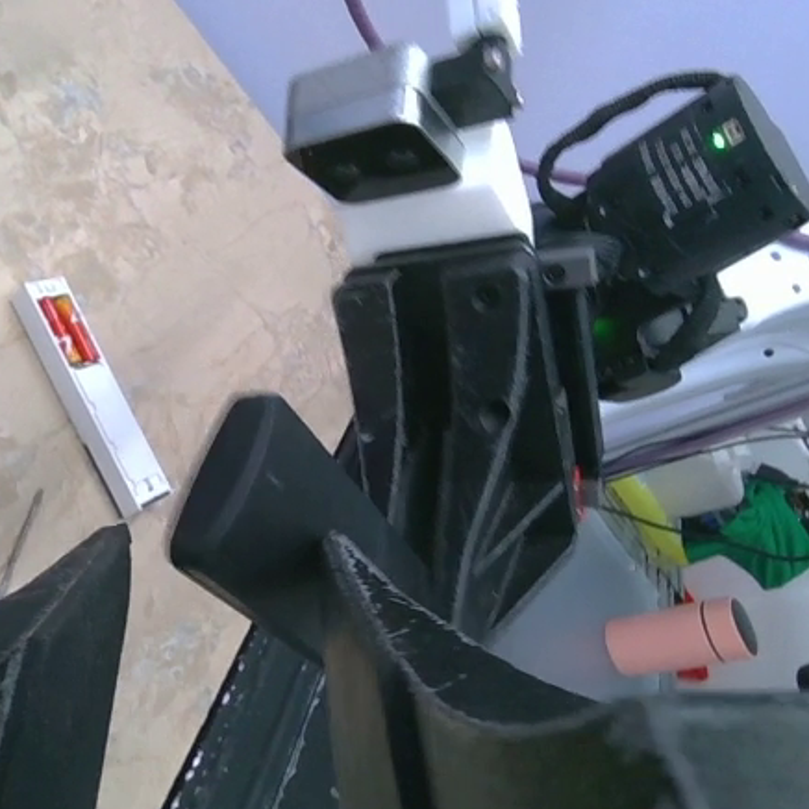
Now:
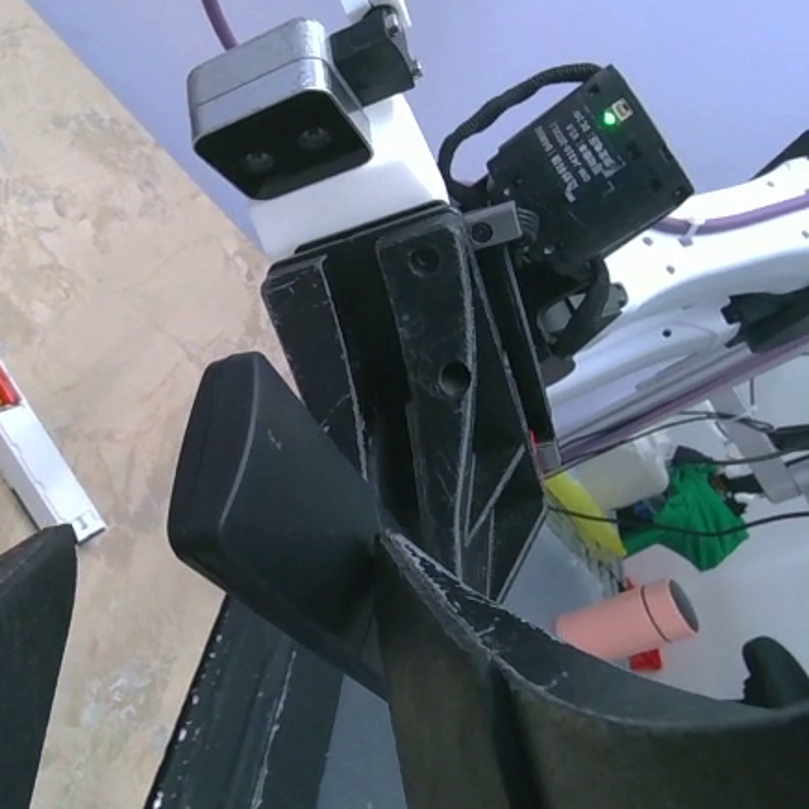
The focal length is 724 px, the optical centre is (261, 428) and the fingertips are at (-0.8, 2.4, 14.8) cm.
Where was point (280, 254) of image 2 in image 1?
[359, 257]
